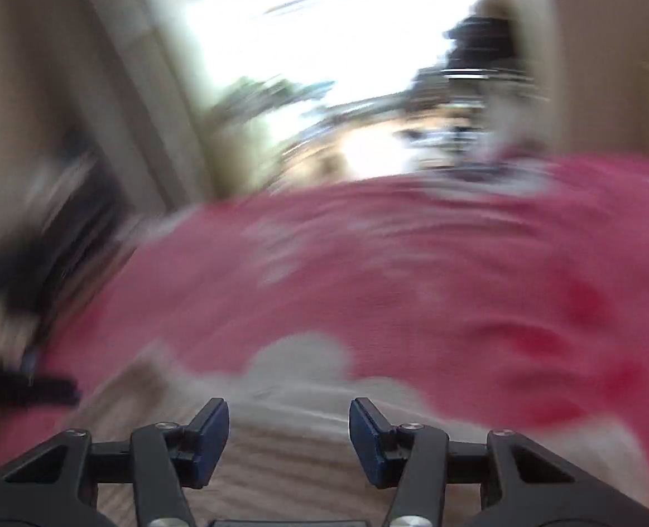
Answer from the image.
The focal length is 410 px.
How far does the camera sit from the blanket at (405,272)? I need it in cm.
43.2
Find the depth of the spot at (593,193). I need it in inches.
18.2
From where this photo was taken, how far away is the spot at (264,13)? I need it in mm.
2433
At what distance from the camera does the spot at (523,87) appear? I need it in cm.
157.5
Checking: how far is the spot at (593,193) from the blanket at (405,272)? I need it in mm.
292
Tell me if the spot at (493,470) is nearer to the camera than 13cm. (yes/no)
Yes
